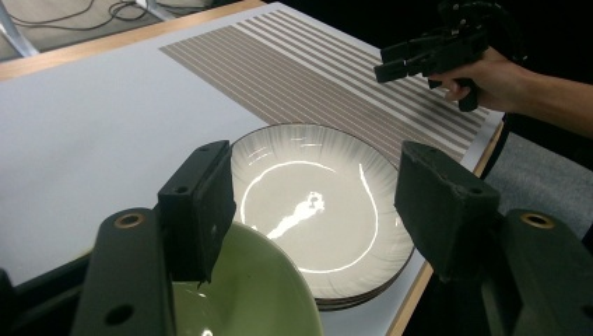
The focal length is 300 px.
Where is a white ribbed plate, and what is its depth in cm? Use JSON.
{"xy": [315, 209], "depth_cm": 29.7}
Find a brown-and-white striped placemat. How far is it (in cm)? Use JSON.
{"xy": [308, 76], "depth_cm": 47.6}
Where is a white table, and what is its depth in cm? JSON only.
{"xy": [84, 125], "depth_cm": 34.2}
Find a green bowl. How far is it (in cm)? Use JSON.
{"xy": [259, 294], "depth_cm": 16.6}
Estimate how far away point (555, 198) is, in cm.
136.8
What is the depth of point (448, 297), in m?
0.274
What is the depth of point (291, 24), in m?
0.595
